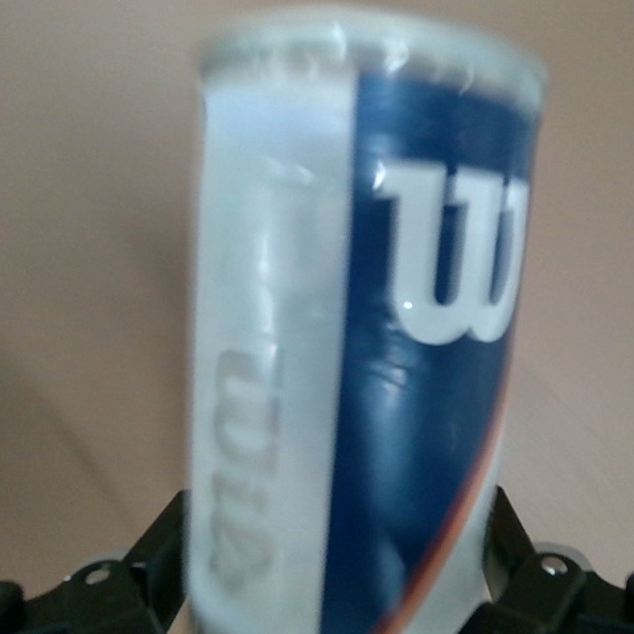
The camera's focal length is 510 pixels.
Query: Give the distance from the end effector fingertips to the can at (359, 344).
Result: Approximately 0.077 meters.
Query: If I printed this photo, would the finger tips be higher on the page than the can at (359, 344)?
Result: No.
